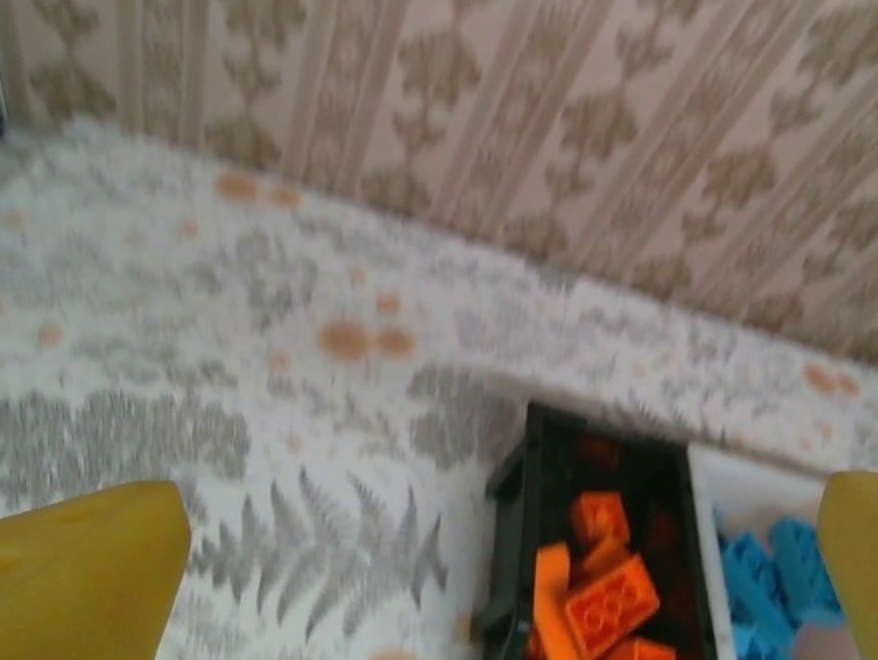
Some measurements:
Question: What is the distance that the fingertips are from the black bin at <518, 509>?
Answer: Approx. 30.9 centimeters.

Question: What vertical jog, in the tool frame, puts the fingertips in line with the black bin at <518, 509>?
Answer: Down: 22.3 centimeters.

